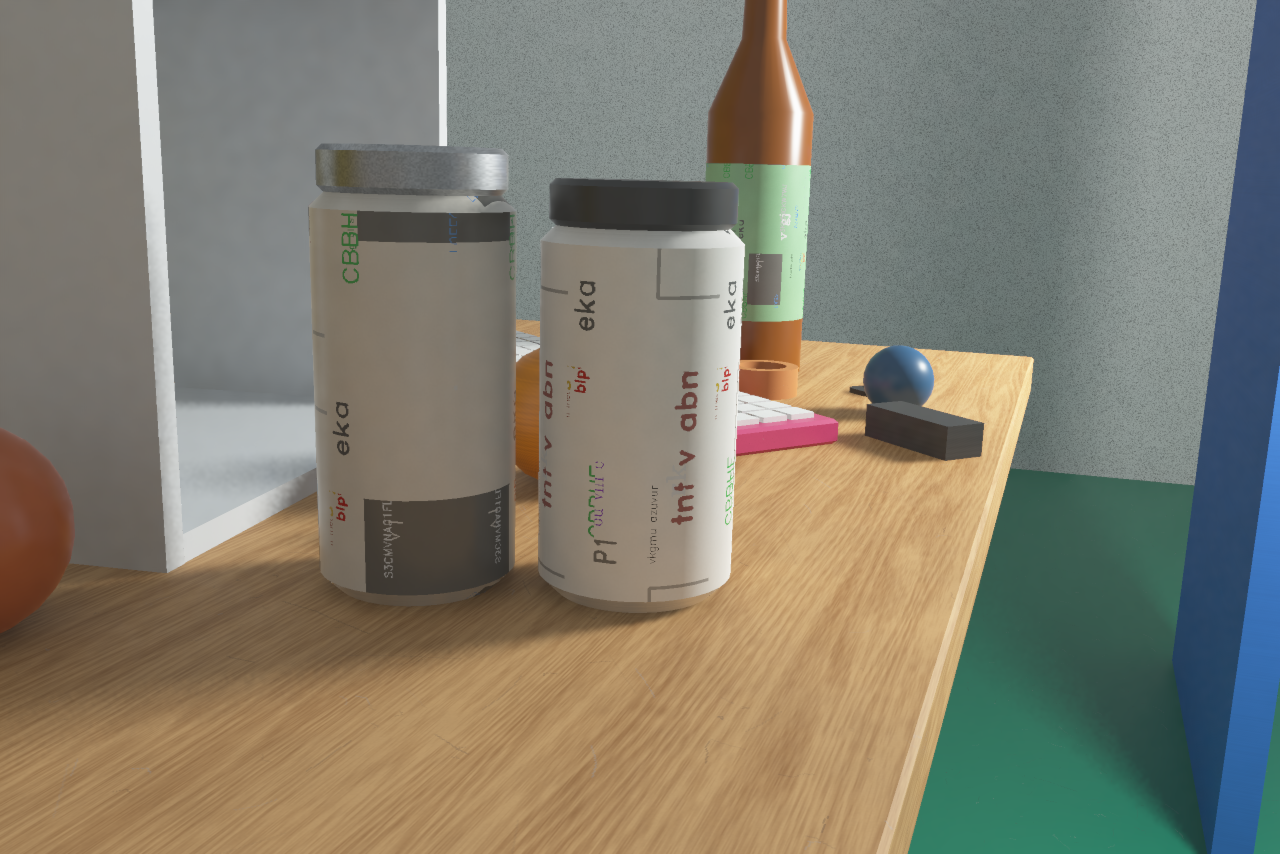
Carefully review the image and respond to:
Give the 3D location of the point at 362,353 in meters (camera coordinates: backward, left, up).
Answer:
(-0.371, 0.087, 0.023)

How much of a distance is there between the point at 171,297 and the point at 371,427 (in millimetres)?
376

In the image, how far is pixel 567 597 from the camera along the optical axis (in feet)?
1.316

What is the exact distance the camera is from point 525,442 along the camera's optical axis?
52.1 cm

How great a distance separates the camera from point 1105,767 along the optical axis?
5.914 ft

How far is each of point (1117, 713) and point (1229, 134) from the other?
80.19 inches

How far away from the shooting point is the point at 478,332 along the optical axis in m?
0.379

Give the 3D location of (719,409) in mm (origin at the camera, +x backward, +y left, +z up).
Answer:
(-385, -26, 6)

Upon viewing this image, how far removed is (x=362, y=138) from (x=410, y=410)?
1.066 ft

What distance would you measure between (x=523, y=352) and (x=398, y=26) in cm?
26.0

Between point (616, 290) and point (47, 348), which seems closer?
point (616, 290)

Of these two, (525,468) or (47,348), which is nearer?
(47,348)

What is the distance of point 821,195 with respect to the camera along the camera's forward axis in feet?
12.072

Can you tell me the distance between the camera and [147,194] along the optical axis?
0.393 m

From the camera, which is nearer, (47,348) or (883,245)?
(47,348)

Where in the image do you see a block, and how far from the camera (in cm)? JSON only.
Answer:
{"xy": [924, 430], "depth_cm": 62.8}

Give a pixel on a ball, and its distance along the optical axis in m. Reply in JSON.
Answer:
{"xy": [898, 376], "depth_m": 0.709}

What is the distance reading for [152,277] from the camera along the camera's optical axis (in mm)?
399

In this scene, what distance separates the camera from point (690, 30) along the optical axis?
370.2cm
